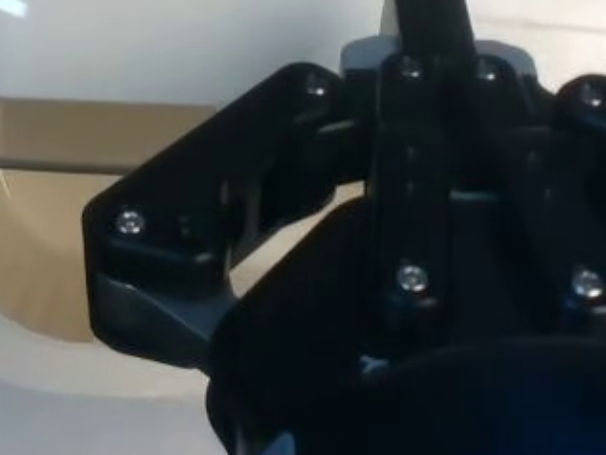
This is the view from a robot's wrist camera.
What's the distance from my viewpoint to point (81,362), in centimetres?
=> Roughly 43.2 centimetres.
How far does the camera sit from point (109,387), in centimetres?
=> The camera is 43.5 centimetres from point (109,387).
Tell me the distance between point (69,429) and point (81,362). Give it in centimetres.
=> That's roughly 16.4 centimetres.
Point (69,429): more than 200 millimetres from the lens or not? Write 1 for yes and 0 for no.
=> 1
